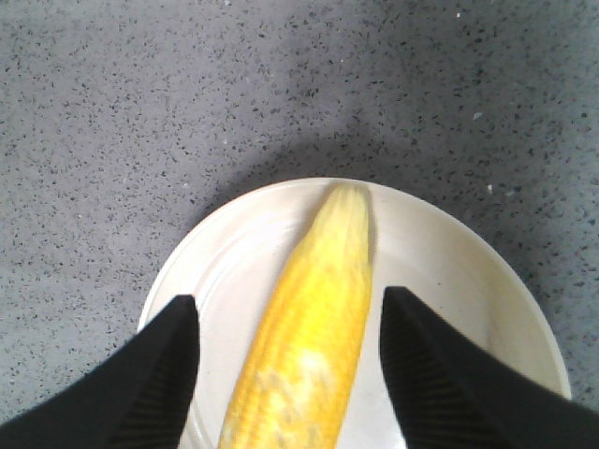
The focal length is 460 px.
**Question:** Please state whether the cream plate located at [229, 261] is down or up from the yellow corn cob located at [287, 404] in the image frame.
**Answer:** up

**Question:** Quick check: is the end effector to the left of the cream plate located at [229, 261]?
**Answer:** No

